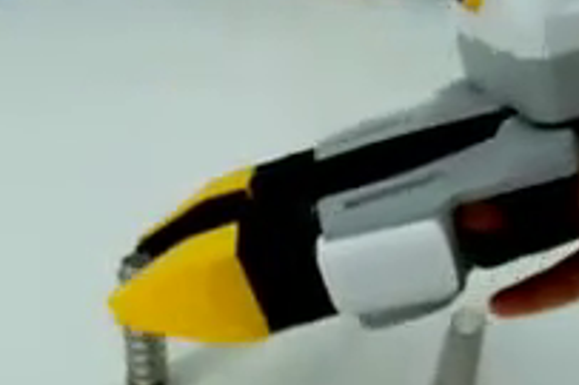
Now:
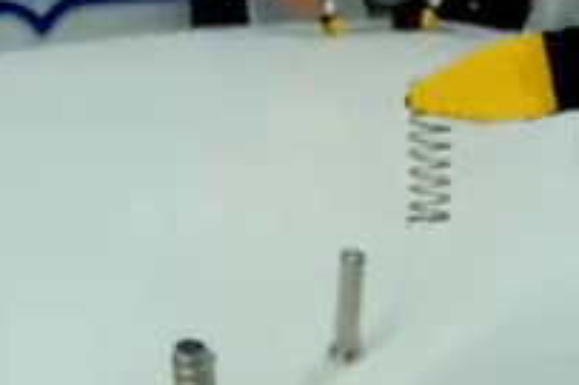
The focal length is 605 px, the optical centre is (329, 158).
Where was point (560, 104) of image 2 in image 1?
moved
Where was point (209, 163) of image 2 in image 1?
[165, 105]
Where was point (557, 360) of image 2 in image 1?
hidden
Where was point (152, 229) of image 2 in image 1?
[105, 167]
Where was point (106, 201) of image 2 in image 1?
[59, 139]
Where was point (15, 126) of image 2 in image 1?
out of view
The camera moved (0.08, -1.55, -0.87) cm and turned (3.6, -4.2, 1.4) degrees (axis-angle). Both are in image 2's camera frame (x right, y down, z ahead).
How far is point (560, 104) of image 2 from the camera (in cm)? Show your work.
Match in image 1: it moved, so can't triangulate
Estimated depth ≈ 17.9 cm
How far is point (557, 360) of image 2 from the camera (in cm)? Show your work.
Match in image 1: hidden, so can't triangulate
Estimated depth ≈ 28.8 cm
